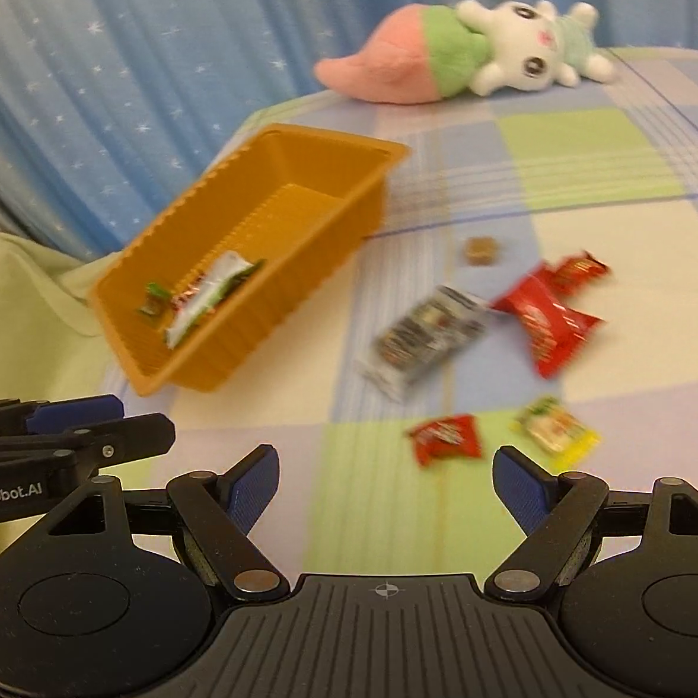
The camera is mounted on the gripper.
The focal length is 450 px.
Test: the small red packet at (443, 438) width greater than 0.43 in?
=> Yes
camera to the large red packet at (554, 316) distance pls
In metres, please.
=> About 0.244 m
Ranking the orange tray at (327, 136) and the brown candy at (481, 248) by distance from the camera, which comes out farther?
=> The orange tray
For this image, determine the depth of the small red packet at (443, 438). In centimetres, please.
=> About 23.4 cm
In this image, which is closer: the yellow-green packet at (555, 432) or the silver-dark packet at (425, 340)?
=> The yellow-green packet
